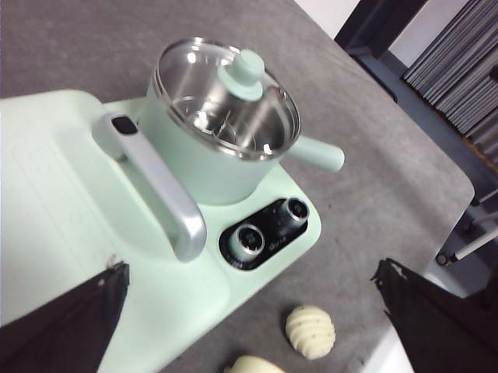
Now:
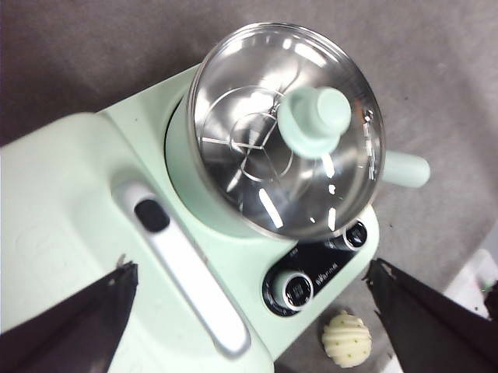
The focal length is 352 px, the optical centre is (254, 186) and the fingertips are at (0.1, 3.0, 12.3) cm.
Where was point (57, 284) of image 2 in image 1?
[40, 180]
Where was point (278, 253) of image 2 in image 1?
[232, 219]
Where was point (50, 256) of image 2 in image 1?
[38, 162]
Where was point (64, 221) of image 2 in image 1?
[52, 143]
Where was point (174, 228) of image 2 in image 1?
[141, 136]
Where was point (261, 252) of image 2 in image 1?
[218, 216]
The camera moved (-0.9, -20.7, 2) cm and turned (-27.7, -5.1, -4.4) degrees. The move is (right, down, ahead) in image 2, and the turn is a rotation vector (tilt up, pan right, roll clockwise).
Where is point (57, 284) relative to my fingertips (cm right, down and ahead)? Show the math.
Match in image 1: (40, 180)
Lens distortion: small
Without the rotation = (40, 180) rotated by (27.7, 5.1, 4.4) degrees = (62, -19)
Disparity in y = -19 - 284 = -303 px
Pixels from centre = -19 - 186 = -205 px
Depth = (focal length · move down - pixels from centre · move ahead) / disparity = (352 · (-20.7) - (-205) · 2) / (-303) = (-7286.4 - (-410)) / (-303) = -6876.4 / (-303) = 22.7 cm
Right of the camera = (x - centre x) · depth / focal length = (57 - 254) · 22.7 / 352 = -12.7 cm
Down from the camera = (y - centre y) · depth / focal length = (284 - 186) · 22.7 / 352 = 6.3 cm
From the fingertips = (right, down, depth) - fingertips = (-12.7, 6.3, 22.7) - (0.1, 3.0, 12.3) = (-12.8, 3.3, 10.4) cm
Is that point where the fingertips would close? no
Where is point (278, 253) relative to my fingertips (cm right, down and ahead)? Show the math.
Match in image 1: (232, 219)
Lens distortion: small
Without the rotation = (232, 219) rotated by (27.7, 5.1, 4.4) degrees = (268, 41)
Disparity in y = 41 - 253 = -212 px
Pixels from centre = 41 - 186 = -145 px
Depth = (focal length · move down - pixels from centre · move ahead) / disparity = (352 · (-20.7) - (-145) · 2) / (-212) = (-7286.4 - (-290)) / (-212) = -6996.4 / (-212) = 33.0 cm
Right of the camera = (x - centre x) · depth / focal length = (278 - 254) · 33.0 / 352 = 2.2 cm
Down from the camera = (y - centre y) · depth / focal length = (253 - 186) · 33.0 / 352 = 6.3 cm
From the fingertips = (right, down, depth) - fingertips = (2.2, 6.3, 33.0) - (0.1, 3.0, 12.3) = (2.1, 3.3, 20.7) cm
Is that point where the fingertips would close? no
